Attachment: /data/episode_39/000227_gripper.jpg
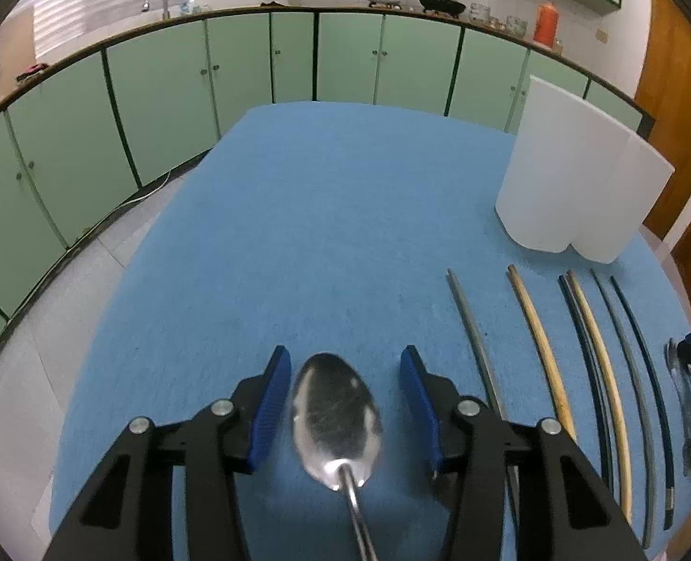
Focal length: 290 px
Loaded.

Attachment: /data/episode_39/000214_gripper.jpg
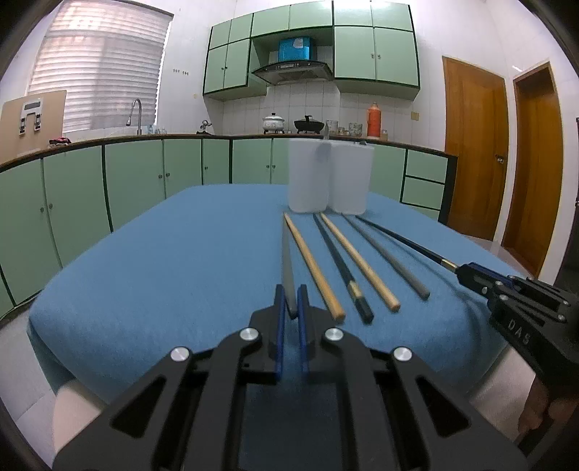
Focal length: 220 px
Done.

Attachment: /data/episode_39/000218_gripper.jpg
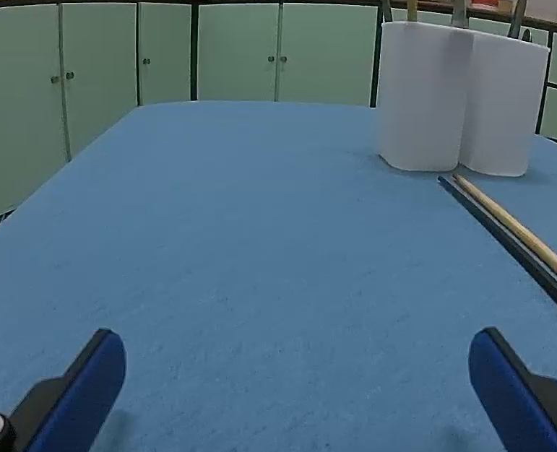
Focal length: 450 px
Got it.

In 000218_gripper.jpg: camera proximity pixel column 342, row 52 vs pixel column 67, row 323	pixel column 67, row 323
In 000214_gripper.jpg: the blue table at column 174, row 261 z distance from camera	198 millimetres
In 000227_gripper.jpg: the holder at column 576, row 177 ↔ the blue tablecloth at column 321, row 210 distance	188 millimetres
